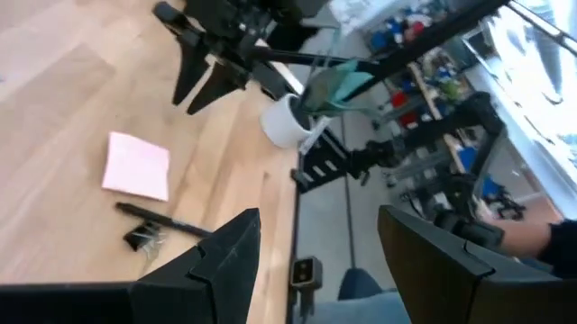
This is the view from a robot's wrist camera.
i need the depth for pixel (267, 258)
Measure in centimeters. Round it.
approximately 46 cm

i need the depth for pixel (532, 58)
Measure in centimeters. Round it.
approximately 392 cm

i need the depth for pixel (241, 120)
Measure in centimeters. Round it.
approximately 56 cm

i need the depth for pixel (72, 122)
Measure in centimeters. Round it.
approximately 31 cm

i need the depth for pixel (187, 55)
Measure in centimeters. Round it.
approximately 35 cm

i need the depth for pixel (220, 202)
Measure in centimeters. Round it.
approximately 43 cm

